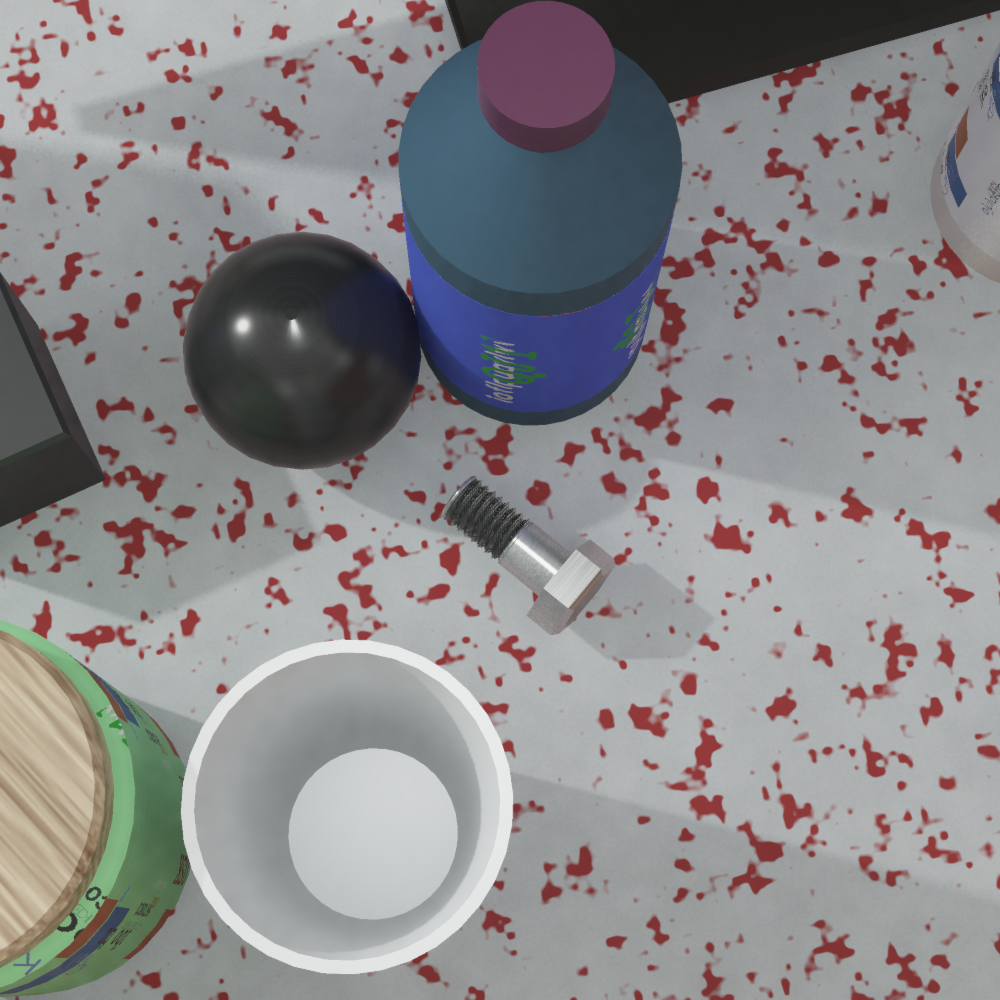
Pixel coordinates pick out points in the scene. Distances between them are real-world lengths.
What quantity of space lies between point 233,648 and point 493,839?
0.142 metres

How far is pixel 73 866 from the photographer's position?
1.451 feet

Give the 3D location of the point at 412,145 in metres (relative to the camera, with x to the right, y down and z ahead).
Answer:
(-0.021, -0.085, 0.481)

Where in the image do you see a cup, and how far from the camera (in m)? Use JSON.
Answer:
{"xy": [347, 806], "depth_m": 0.565}

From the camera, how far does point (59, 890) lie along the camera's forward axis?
44.1 cm

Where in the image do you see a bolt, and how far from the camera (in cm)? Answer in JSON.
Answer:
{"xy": [531, 555], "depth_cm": 56.5}

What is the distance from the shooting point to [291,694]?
0.492 metres

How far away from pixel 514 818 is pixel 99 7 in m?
0.282

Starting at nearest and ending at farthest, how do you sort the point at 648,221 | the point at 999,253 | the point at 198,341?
the point at 648,221 < the point at 198,341 < the point at 999,253

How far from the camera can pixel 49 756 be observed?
0.448 meters

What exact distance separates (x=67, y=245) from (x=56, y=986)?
222 mm

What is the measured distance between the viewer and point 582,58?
435mm

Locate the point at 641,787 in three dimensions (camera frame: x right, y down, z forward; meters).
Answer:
(0.040, 0.082, 0.571)

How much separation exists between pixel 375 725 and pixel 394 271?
0.145 metres

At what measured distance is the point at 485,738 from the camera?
46.6cm

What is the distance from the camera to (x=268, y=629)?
1.905 feet

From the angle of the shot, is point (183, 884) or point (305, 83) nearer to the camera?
point (183, 884)

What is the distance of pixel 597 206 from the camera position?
18.28 inches

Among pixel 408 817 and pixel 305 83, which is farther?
pixel 305 83
